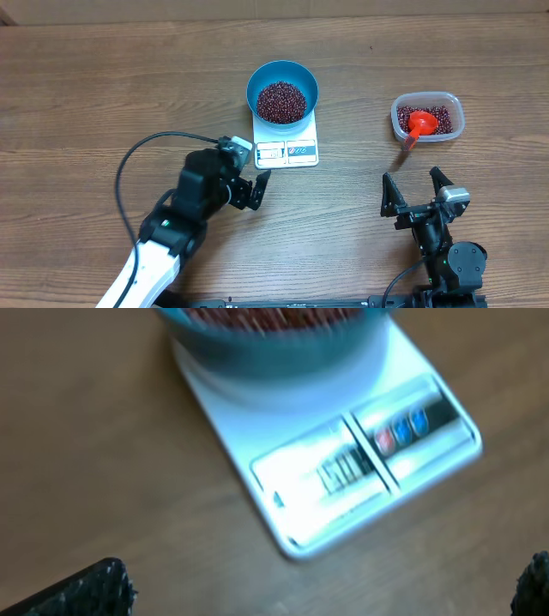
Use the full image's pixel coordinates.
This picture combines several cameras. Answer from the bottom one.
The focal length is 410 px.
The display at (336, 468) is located 158mm from the end effector's fingertips.
